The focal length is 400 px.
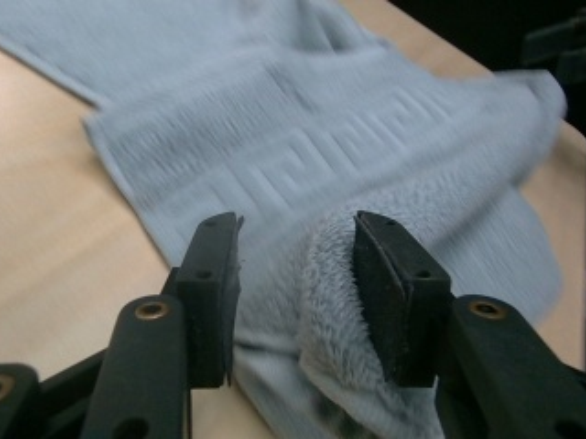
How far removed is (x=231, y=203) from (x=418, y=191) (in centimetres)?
8.5

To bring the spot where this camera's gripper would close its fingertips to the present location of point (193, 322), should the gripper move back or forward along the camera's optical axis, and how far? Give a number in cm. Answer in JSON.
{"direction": "back", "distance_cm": 4.0}

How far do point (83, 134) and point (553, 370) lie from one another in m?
0.20

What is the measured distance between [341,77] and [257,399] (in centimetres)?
20.3

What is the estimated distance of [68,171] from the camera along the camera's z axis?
16.9cm

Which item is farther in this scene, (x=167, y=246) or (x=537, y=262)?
(x=537, y=262)

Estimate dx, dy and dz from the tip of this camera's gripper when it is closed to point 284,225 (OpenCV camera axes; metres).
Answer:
(-0.003, -0.005, 0.059)

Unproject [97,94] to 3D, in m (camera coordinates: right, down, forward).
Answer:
(-0.104, -0.067, 0.203)

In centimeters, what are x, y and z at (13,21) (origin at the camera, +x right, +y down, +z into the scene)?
(-16.0, -11.4, 21.3)

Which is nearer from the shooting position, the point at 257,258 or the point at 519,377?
the point at 519,377

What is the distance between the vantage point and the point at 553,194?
366 mm

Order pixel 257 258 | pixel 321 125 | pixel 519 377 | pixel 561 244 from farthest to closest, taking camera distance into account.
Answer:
pixel 561 244 → pixel 321 125 → pixel 257 258 → pixel 519 377

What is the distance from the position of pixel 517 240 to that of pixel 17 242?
24.5 centimetres

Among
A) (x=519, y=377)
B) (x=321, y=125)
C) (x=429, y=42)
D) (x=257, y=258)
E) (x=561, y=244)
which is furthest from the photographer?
(x=429, y=42)

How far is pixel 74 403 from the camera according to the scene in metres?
0.06

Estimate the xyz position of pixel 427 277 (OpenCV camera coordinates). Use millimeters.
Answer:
(26, 11, 80)

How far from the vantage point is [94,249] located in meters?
0.15

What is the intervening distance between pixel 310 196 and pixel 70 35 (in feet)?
0.58

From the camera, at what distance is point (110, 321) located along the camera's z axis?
138 millimetres

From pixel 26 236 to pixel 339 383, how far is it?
0.413ft

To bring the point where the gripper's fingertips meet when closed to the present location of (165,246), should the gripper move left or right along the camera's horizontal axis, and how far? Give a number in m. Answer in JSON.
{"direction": "left", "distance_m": 0.052}

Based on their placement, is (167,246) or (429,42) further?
(429,42)

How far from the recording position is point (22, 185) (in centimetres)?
15.4

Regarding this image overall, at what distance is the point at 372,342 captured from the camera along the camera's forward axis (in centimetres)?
9.3

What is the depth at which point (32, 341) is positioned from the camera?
12.3cm

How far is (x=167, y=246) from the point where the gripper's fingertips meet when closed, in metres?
0.07

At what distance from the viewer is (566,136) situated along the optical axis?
1.614 ft
